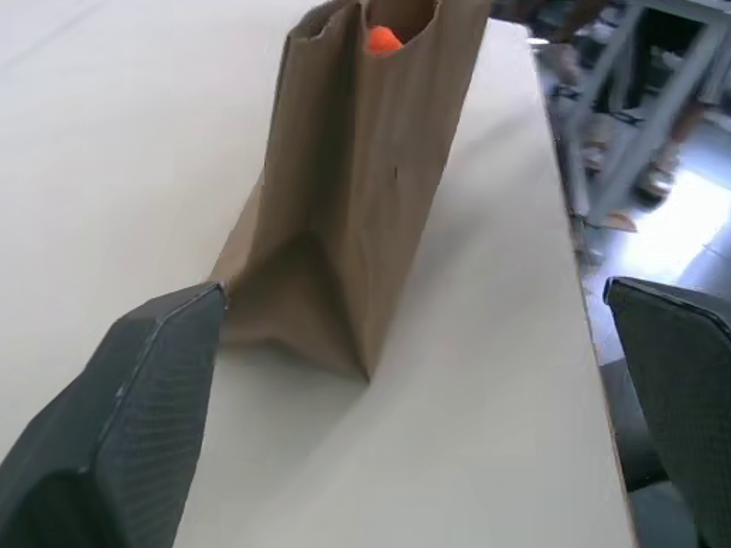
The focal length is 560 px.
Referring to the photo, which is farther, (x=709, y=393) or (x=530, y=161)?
(x=530, y=161)

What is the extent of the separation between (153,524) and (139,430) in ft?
0.041

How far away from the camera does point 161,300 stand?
3.45 inches

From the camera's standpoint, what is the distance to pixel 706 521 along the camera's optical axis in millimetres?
75

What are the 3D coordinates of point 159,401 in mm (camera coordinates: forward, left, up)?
(70, 26, -16)

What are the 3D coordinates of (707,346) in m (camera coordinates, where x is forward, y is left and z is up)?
(0.075, -0.046, -0.010)

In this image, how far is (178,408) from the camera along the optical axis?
0.250 feet

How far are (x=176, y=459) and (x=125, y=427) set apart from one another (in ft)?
0.050

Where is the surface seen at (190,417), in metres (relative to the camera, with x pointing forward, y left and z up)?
(0.080, 0.025, -0.021)

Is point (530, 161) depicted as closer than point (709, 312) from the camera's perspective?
No

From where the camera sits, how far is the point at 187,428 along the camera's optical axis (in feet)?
0.259

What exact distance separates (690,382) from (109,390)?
7.5cm

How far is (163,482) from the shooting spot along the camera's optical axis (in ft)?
0.230

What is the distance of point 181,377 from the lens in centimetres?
7.7

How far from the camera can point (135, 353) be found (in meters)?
0.067

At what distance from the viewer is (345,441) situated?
20.9cm

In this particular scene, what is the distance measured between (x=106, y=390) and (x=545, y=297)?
27.3cm

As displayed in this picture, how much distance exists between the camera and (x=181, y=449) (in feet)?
0.250

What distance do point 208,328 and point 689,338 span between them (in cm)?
7.2
